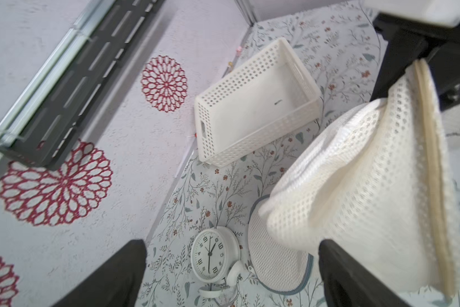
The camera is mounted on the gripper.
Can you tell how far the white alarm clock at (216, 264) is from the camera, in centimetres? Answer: 41.3 centimetres
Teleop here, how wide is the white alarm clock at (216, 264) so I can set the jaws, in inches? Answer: 4.5 inches
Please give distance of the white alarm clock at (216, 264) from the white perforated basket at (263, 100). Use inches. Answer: 17.0 inches
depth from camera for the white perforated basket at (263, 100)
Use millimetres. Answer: 589 millimetres
